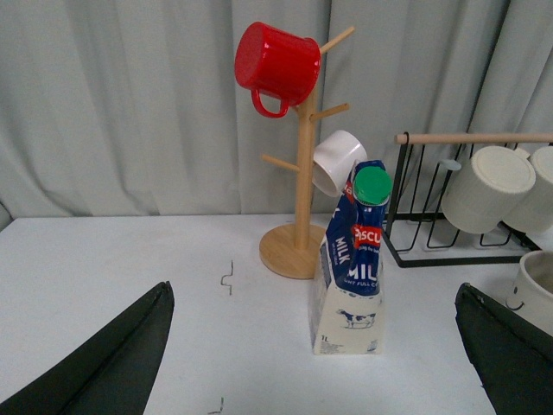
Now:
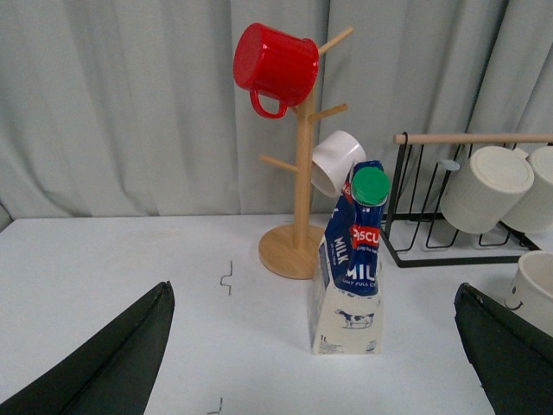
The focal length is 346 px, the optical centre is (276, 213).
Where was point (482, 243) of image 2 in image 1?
[483, 243]
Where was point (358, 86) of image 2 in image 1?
[359, 86]
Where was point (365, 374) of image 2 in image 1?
[366, 374]
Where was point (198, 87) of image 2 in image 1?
[199, 87]
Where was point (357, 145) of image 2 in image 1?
[358, 145]
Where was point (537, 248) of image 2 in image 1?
[538, 248]
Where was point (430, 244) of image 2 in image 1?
[431, 244]
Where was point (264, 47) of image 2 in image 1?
[266, 46]
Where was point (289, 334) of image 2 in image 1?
[290, 334]
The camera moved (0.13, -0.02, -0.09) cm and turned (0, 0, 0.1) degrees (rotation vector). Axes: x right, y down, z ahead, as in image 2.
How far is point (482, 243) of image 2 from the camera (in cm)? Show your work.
Same point in image 1: (483, 243)
Lens distortion: small
Without the rotation = (483, 243) rotated by (0, 0, -0.1) degrees = (483, 243)
Disparity in x = 483 - 482 = 1 px, too small to triangulate
Estimated depth ~ 54.6 cm
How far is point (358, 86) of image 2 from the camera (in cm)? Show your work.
Same point in image 1: (359, 86)
Lens distortion: small
Without the rotation = (359, 86) rotated by (0, 0, -0.1) degrees = (359, 86)
Disparity in x = 359 - 358 = 1 px, too small to triangulate
Estimated depth ~ 47.8 cm
